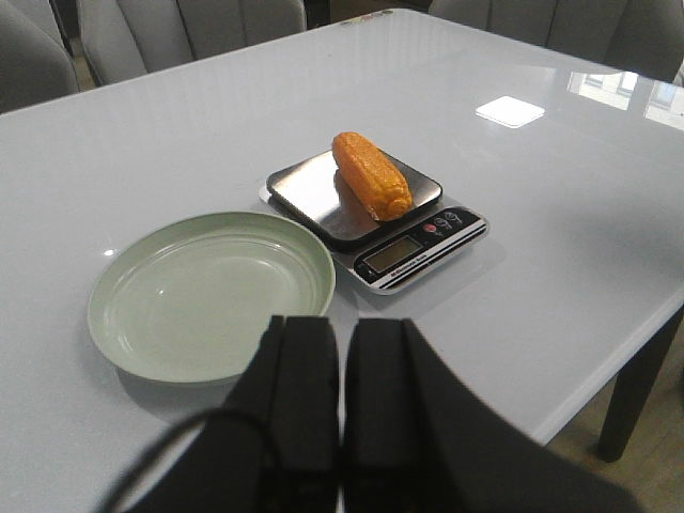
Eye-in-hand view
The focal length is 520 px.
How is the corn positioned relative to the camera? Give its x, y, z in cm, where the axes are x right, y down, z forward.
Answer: (3.2, -4.3, 46.1)
